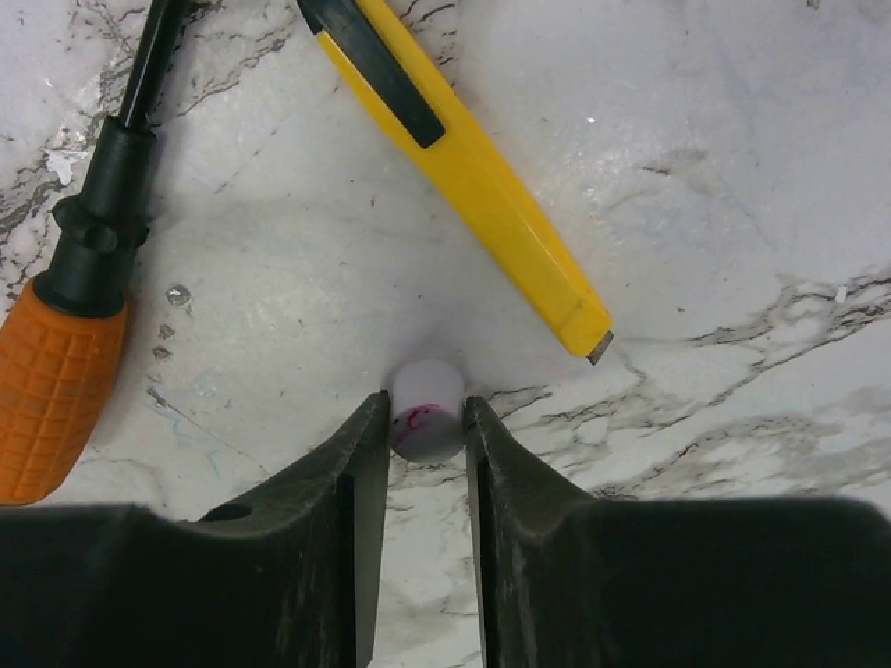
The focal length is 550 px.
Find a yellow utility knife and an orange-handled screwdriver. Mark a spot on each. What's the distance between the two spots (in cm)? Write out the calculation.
Yellow utility knife: at (384, 66), depth ≈ 10.3 cm
Orange-handled screwdriver: at (66, 323), depth ≈ 11.9 cm
Gap in the image plane ≈ 8.7 cm
Depth gap = 11.9 − 10.3 = 1.6 cm
Total distance = √(gap in the image plane² + depth gap²) = √(8.7² + 1.6²) = 8.8 cm
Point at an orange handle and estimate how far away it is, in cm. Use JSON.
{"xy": [60, 358], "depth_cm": 12.2}
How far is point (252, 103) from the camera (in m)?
0.115
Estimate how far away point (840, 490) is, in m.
0.179
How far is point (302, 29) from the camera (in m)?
0.108
